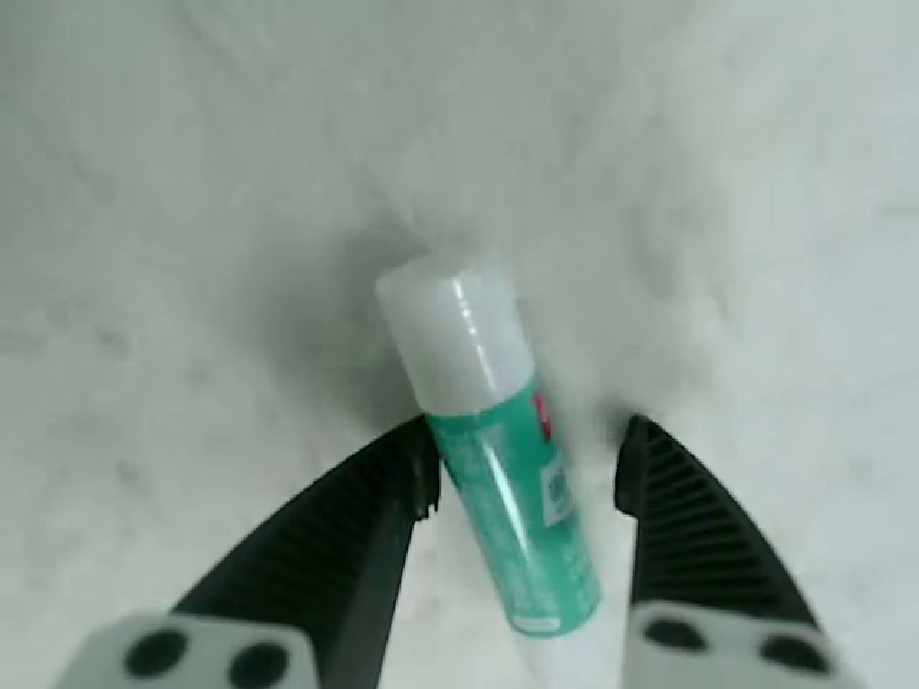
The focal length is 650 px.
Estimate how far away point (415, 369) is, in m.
0.13
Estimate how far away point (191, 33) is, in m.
0.11
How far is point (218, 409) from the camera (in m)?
0.14
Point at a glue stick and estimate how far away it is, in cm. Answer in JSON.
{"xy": [448, 305], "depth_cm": 11.9}
